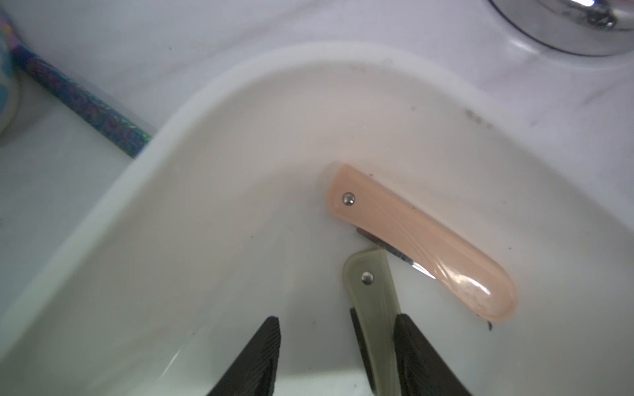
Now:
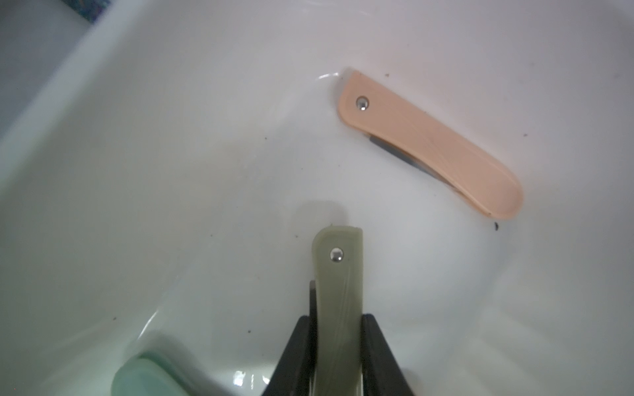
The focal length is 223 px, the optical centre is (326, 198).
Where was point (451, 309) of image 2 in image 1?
out of view
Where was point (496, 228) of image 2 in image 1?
[490, 327]
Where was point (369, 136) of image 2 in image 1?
[357, 228]
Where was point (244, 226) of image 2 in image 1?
[228, 320]
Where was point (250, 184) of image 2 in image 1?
[235, 277]
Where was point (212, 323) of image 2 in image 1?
out of view
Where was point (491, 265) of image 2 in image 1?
[489, 366]
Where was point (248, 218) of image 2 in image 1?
[232, 312]
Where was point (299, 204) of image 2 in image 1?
[283, 298]
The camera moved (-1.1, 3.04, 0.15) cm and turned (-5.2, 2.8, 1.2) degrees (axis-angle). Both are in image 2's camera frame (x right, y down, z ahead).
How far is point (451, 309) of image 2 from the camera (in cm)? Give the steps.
Match in image 1: out of view, so can't triangulate
Depth by eye ≈ 10.9 cm
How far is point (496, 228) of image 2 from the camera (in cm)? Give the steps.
Match in image 1: (490, 327)
Lens distortion: small, but non-square pixels can throw off triangulation
Depth by eye ≈ 11.1 cm
